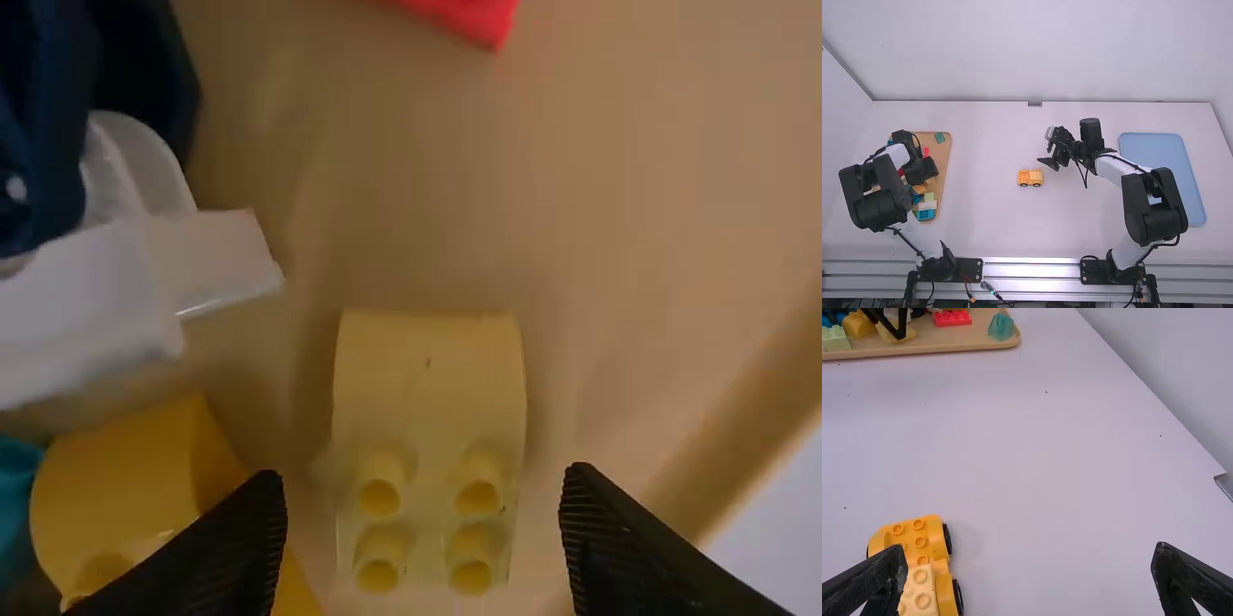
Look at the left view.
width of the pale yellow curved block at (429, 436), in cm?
3.3

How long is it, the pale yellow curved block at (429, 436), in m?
0.049

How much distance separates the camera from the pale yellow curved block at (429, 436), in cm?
8.2

